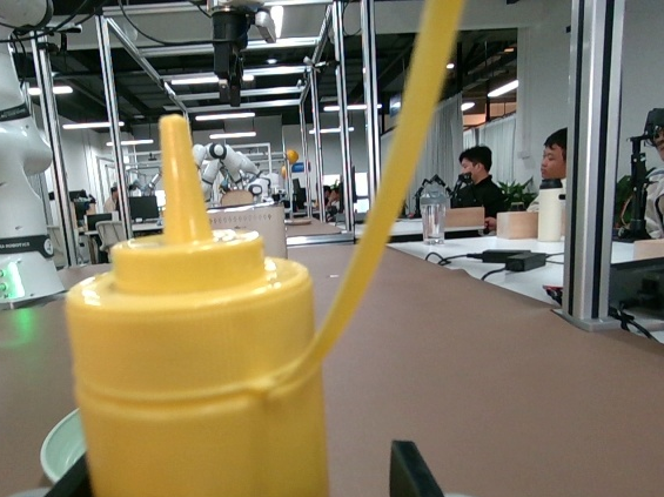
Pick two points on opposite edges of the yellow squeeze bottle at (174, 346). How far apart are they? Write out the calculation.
Actual span ≈ 5.2 cm
Endpoints: (73, 356), (311, 333)
Apparent span = √((311 - 73)² + (356 - 333)²) = 239 px
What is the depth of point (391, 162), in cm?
8.8
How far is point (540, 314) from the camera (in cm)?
64.4
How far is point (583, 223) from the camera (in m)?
0.567
